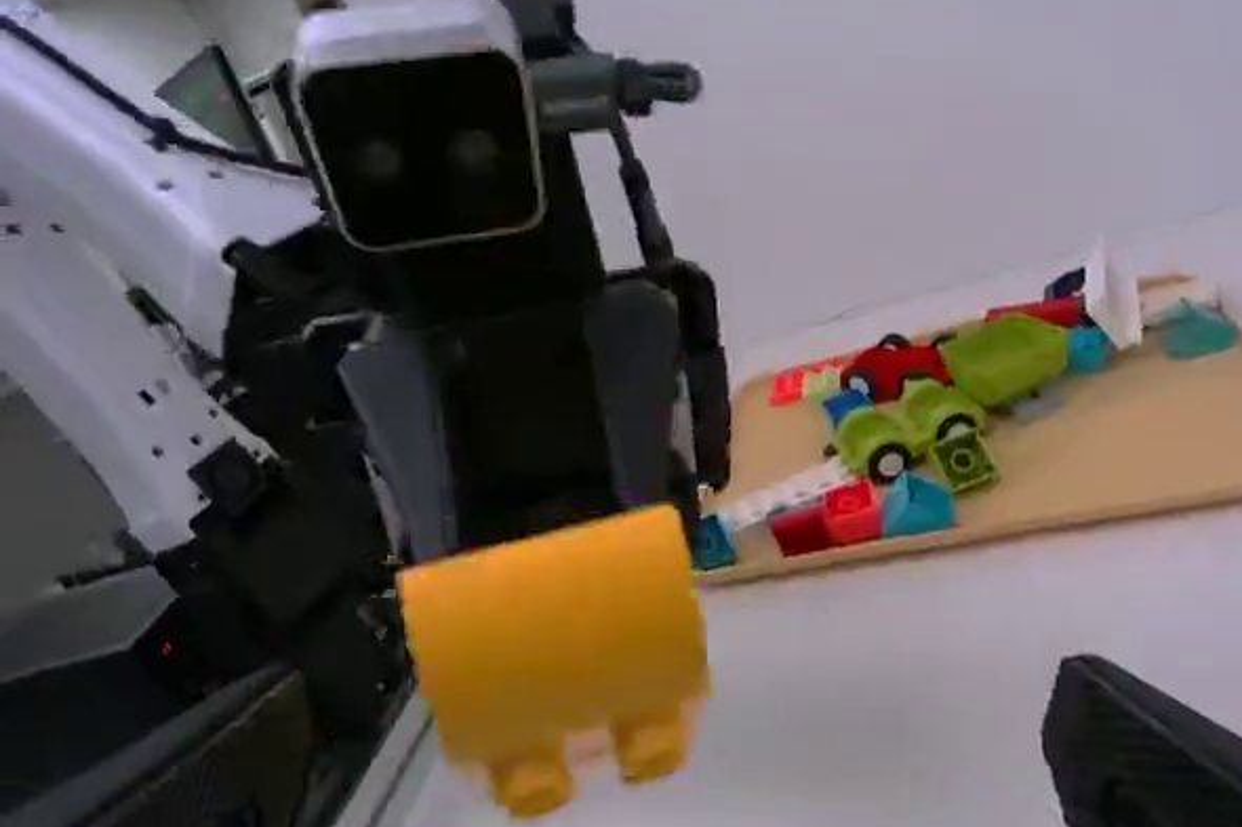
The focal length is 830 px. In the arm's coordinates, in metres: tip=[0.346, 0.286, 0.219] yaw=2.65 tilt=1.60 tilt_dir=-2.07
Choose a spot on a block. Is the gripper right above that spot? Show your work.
Block: at (558, 632)
Going straight down, the gripper lands at: (682, 707)
Offset right in the picture ≈ -0.011 m
Offset up in the picture ≈ 0.003 m
Picture right, in the arm's axes = (cos(yaw), sin(yaw)) = (cos(2.65), sin(2.65)) = (-0.882, 0.472)
Picture up, in the arm's axes = (-sin(yaw), cos(yaw)) = (-0.472, -0.882)
Move = offset right · picture right + offset up · picture up = -0.011 · (-0.882, 0.472) + 0.003 · (-0.472, -0.882) = (0.008, -0.008) m
Goal = tip + move = (0.346, 0.286) + (0.008, -0.008) = (0.354, 0.278) m
Distance to move = √(0.008² + (-0.008)²) = 0.011 m
Lined up (within 0.02 m)? 0.011 < 0.02, so yes
